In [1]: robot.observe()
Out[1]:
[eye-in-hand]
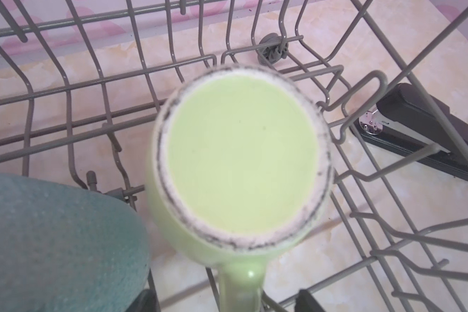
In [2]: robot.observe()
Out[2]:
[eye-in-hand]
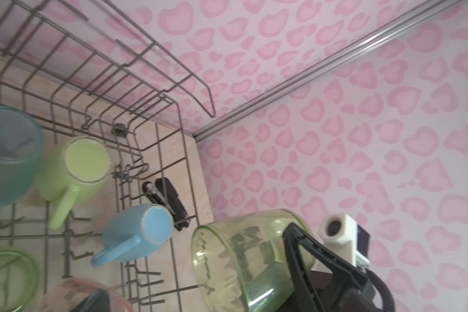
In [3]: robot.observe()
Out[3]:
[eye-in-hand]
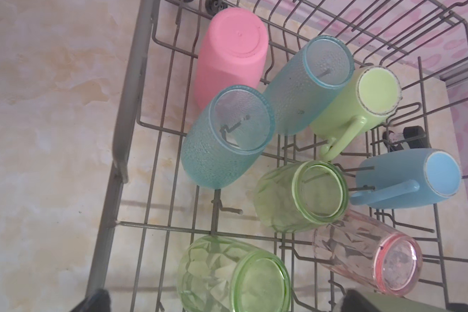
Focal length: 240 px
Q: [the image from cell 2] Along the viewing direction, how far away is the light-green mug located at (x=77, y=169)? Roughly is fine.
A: 29 cm
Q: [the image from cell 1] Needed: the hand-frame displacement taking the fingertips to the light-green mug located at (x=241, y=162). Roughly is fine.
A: right: 1 cm / up: 6 cm / forward: 0 cm
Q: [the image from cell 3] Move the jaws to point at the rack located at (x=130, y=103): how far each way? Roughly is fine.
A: left: 4 cm / up: 6 cm
